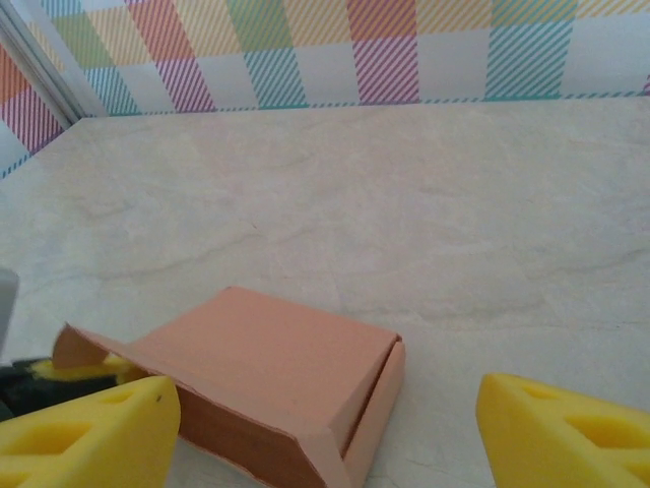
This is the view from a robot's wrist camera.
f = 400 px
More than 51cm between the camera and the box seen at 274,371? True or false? false
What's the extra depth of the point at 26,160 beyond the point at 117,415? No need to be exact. about 68cm
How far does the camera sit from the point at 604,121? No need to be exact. about 43cm
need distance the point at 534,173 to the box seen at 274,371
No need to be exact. about 33cm
